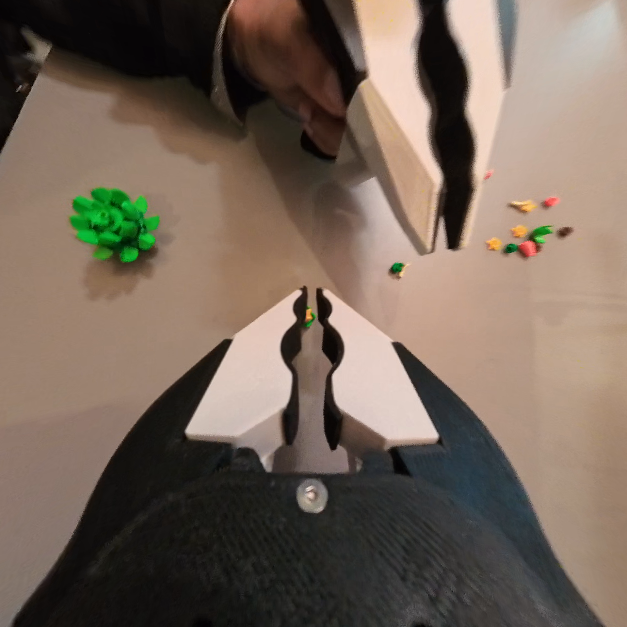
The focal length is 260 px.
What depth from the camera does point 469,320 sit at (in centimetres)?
19.6

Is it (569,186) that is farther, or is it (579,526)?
(569,186)

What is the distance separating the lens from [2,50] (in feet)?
0.757

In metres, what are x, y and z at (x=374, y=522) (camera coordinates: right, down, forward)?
(0.011, 0.037, 0.046)

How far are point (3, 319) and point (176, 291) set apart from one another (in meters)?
0.116

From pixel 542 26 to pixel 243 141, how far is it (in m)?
0.297

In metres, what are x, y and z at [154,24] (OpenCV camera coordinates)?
(-0.106, -0.192, 0.175)

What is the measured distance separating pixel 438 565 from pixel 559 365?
221 mm

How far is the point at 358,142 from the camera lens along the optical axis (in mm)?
104

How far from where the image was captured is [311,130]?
6.70 inches

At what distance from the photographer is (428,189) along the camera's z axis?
3.79 inches

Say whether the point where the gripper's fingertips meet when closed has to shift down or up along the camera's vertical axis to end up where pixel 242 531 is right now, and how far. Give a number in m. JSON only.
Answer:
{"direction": "down", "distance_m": 0.052}

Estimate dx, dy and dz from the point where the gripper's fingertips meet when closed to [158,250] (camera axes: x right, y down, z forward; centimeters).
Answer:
(-11.4, -3.2, 4.1)

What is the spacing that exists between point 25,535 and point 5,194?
0.763ft

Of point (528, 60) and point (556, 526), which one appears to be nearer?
point (556, 526)

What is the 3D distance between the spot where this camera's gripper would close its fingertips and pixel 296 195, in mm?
95

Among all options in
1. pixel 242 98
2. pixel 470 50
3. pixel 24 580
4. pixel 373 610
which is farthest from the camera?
pixel 242 98

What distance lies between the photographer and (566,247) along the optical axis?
208 millimetres

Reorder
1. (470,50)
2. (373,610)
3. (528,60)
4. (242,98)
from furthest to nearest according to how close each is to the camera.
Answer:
1. (528,60)
2. (242,98)
3. (470,50)
4. (373,610)

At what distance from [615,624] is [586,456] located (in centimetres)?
9.9

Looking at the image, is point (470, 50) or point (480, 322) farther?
point (480, 322)

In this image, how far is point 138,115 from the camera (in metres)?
0.211

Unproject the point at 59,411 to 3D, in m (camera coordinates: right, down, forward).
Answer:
(-0.166, 0.064, 0.172)

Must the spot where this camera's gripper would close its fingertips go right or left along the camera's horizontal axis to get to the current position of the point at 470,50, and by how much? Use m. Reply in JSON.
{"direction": "right", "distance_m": 0.060}

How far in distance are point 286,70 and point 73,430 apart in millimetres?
250

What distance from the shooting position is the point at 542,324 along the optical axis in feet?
0.648

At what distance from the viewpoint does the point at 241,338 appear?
95 millimetres
